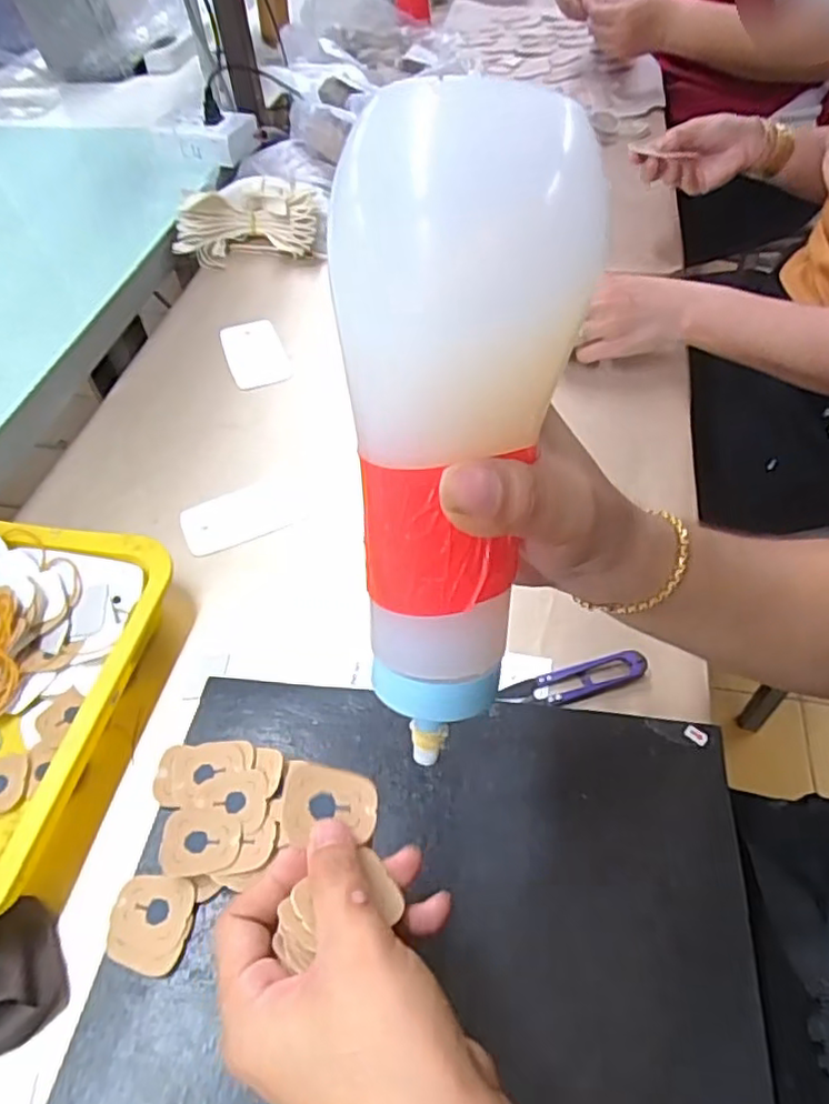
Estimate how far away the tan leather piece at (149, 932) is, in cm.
33.6
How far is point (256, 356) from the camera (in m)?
0.670
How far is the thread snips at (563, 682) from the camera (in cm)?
43.3
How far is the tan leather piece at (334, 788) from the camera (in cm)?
28.3
